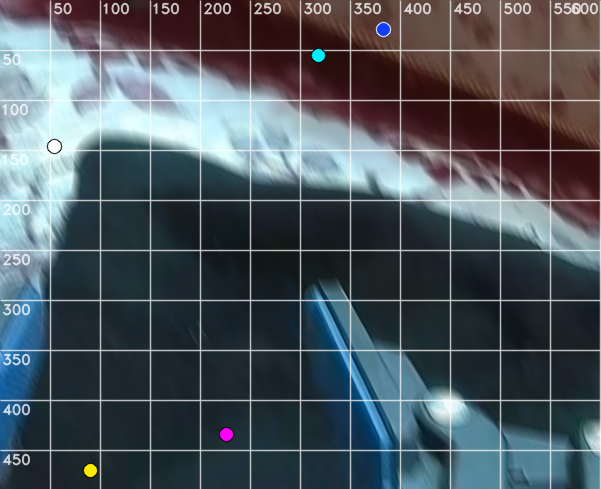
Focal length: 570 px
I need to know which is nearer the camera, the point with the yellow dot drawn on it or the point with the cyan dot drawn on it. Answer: the point with the yellow dot drawn on it
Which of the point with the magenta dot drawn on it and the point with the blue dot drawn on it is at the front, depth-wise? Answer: the point with the magenta dot drawn on it
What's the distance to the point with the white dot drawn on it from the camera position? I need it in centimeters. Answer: 30.1 centimetres
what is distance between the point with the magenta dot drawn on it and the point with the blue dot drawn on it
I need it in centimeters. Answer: 39.8 centimetres
